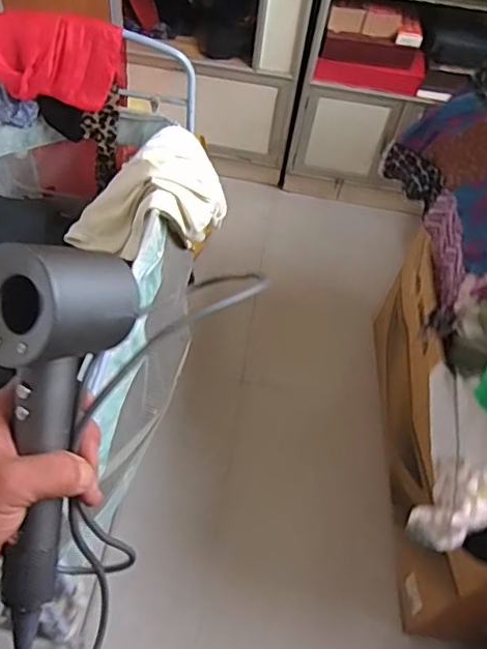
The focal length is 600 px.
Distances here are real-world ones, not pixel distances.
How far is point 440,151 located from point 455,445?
23.81 inches

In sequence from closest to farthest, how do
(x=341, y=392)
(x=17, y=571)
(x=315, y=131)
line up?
(x=17, y=571)
(x=341, y=392)
(x=315, y=131)

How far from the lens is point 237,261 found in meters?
2.146

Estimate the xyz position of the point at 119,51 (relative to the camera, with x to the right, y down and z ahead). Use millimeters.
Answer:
(-289, -641, 1348)

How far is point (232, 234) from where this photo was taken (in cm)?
220.5

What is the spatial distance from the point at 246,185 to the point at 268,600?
4.669ft

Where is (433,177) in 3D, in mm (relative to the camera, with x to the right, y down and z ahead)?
(398, -311, 1269)

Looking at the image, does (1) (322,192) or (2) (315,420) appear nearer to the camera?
(2) (315,420)

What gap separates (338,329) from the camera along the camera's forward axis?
6.579ft

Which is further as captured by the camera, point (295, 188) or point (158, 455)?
point (295, 188)

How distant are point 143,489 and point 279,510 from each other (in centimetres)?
35.3

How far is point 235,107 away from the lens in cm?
207.0

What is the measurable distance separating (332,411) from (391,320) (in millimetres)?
302

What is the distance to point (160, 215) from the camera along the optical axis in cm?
135.0

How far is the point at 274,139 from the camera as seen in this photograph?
7.041 ft

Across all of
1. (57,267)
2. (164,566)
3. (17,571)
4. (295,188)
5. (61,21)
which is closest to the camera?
(57,267)

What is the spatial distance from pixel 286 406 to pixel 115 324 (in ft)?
4.419

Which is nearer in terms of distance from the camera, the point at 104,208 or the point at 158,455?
the point at 104,208

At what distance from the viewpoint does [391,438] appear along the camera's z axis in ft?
5.223

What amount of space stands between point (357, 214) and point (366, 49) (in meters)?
0.624

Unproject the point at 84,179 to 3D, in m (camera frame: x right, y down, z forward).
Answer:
(-0.483, -0.442, 1.776)

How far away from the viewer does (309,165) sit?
2194 millimetres

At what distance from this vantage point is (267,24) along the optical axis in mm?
1796
